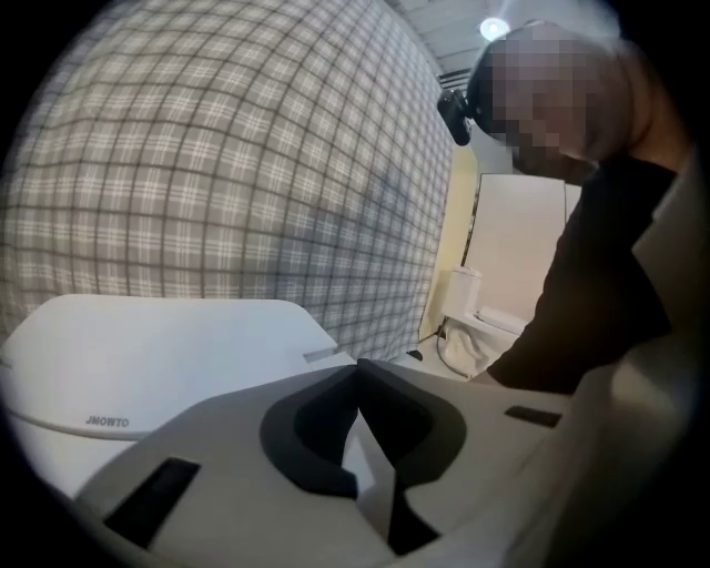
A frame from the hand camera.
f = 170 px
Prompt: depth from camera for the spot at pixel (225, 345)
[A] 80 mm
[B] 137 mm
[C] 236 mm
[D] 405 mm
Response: [B]

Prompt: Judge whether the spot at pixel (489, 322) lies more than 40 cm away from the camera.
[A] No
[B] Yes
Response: [B]

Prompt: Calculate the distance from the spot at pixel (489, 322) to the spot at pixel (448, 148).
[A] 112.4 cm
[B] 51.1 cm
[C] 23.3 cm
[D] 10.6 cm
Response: [A]

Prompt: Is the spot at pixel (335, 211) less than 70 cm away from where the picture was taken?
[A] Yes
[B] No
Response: [A]

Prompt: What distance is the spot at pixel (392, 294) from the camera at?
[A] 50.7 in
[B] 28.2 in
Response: [B]

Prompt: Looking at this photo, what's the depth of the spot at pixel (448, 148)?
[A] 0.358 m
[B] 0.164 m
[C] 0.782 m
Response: [C]

